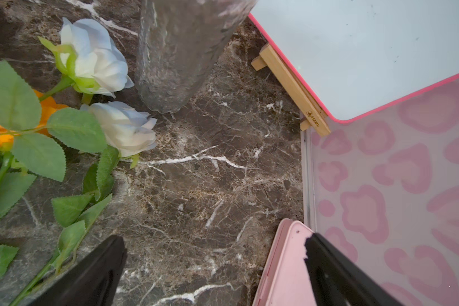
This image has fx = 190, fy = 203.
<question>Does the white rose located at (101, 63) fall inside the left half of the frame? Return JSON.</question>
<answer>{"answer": "yes"}</answer>
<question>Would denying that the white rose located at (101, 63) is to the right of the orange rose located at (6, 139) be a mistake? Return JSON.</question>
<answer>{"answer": "yes"}</answer>
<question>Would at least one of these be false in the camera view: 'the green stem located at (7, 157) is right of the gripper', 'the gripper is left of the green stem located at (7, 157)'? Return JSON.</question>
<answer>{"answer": "yes"}</answer>
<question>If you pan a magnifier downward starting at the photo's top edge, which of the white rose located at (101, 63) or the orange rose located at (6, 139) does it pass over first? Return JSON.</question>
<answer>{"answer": "the white rose"}</answer>
